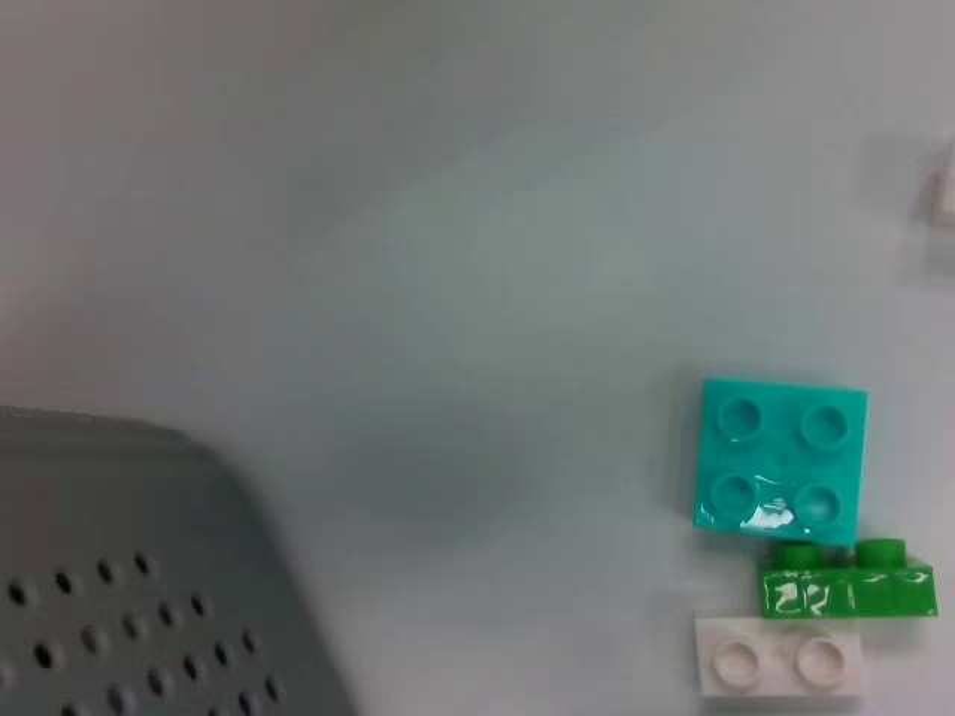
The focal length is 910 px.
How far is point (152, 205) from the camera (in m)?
0.23
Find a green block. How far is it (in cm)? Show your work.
Location: (876, 581)
Endpoints: (848, 552), (849, 617)
Size in pixels = sqrt((849 - 848)**2 + (617 - 552)**2) = 65 px
Actual size ~ 1.3 cm
Distance from the camera = focal length * actual size / size in pixels = 910 * 1.3 / 65 = 18.2 cm
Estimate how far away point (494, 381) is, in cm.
20.6
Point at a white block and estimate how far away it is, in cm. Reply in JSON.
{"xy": [748, 657], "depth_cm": 18.1}
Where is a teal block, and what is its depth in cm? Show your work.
Location: (781, 446)
Endpoints: (773, 536), (786, 385)
Size in pixels = sqrt((786 - 773)**2 + (536 - 385)**2) = 152 px
Actual size ~ 3.0 cm
Distance from the camera = focal length * actual size / size in pixels = 910 * 3.0 / 152 = 18.0 cm
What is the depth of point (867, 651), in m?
0.18
